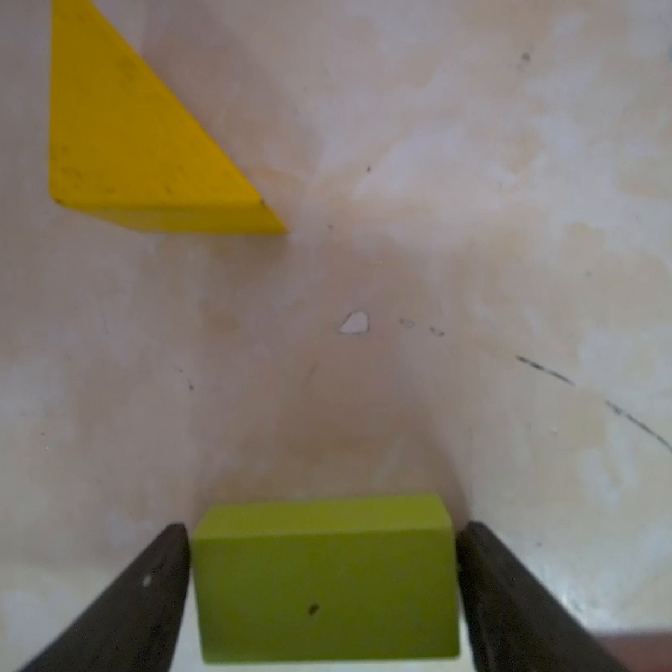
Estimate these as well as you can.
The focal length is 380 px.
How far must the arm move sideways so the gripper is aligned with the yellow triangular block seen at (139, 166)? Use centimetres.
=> left 3.4 cm
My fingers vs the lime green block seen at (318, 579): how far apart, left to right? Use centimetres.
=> left 0.1 cm
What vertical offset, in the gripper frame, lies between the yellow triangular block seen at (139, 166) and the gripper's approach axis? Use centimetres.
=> up 8.2 cm
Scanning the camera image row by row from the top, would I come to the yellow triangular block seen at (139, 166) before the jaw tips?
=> yes
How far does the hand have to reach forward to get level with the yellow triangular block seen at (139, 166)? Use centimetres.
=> 1.4 cm
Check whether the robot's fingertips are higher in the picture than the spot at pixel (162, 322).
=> no
